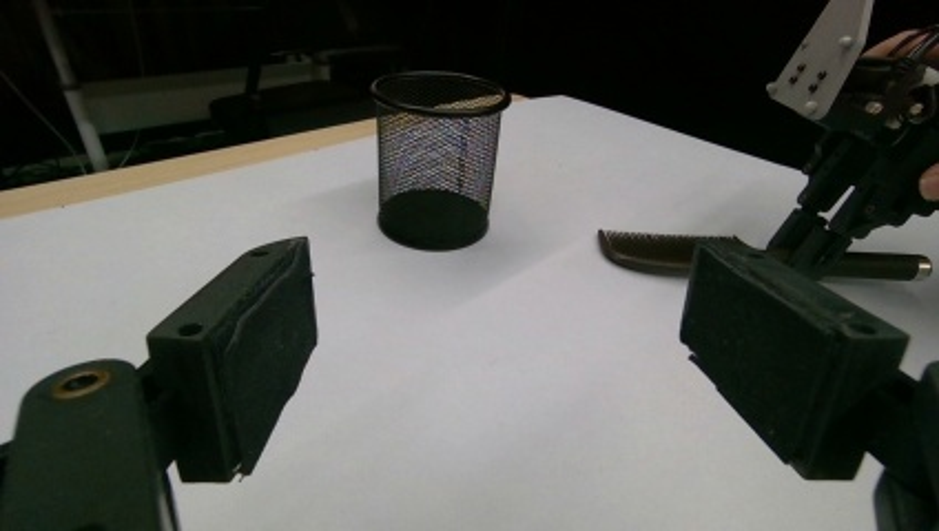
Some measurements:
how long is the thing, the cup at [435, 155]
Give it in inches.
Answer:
5.0
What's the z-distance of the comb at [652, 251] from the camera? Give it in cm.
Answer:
33.7
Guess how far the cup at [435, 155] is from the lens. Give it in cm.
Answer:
29.4
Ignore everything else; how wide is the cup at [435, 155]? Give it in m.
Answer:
0.075
